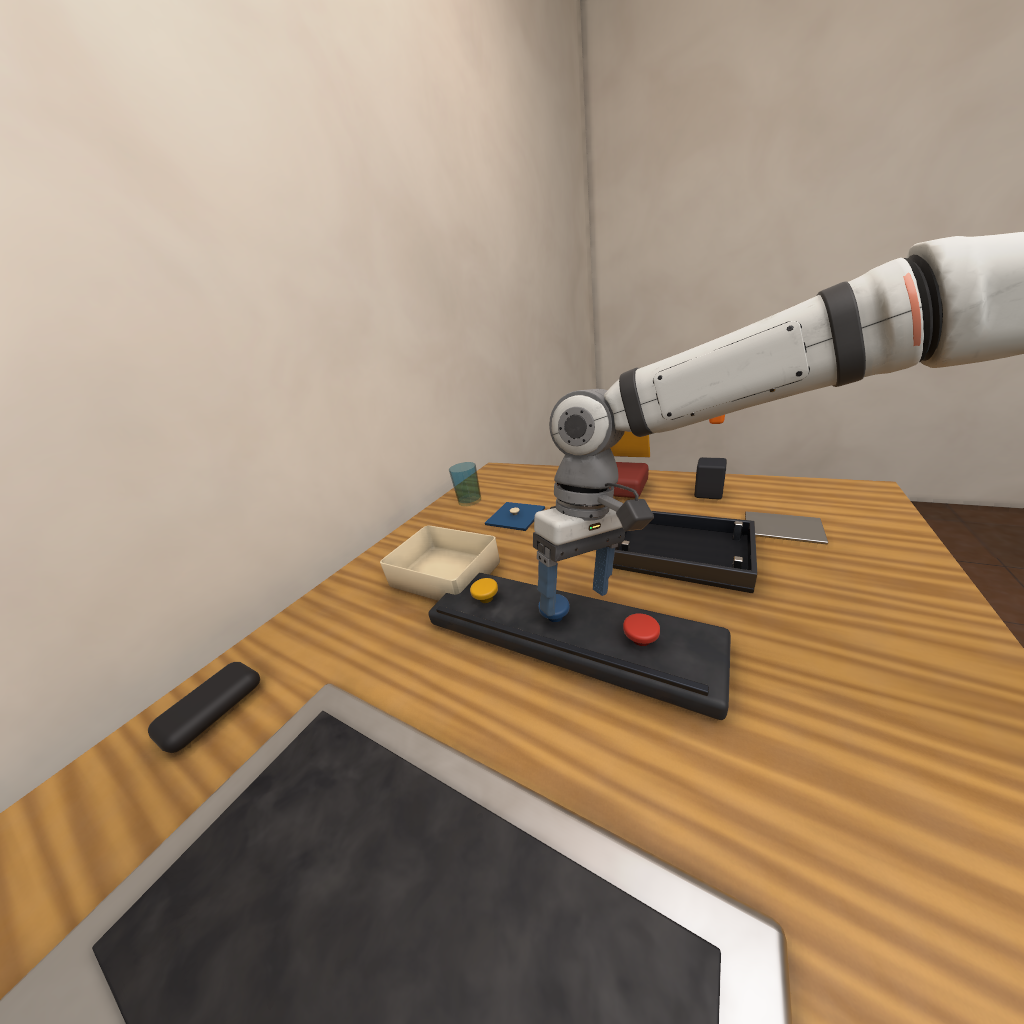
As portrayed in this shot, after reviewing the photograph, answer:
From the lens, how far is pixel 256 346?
0.667m

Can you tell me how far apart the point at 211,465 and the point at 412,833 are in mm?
642

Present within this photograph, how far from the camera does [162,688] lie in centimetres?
60.1

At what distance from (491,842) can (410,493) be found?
2.787 ft

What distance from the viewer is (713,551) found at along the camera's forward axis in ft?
2.077

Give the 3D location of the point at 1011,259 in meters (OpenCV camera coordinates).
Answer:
(0.291, -0.147, 0.211)

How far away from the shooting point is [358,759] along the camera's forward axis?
0.396 metres

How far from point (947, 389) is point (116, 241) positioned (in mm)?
2812

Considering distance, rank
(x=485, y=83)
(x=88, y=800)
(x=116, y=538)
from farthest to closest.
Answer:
1. (x=485, y=83)
2. (x=116, y=538)
3. (x=88, y=800)

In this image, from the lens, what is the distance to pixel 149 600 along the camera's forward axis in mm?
575

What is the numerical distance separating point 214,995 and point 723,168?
8.754 ft

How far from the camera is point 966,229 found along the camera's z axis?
1.436m

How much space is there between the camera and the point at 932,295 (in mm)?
228

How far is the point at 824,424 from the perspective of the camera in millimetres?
1936

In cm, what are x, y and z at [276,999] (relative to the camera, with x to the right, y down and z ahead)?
(-16.6, 34.5, 25.6)

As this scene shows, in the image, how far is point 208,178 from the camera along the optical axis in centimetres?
58.3

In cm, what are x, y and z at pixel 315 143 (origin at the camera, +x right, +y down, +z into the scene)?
(-39.0, -73.2, 71.9)

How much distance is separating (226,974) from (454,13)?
1.865 meters

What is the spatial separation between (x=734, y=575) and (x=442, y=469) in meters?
0.855

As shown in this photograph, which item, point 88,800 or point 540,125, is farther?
point 540,125

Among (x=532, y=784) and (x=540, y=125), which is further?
(x=540, y=125)

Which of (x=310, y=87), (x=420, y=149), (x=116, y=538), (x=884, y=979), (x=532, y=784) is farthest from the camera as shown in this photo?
(x=420, y=149)

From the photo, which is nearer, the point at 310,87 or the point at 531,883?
the point at 531,883
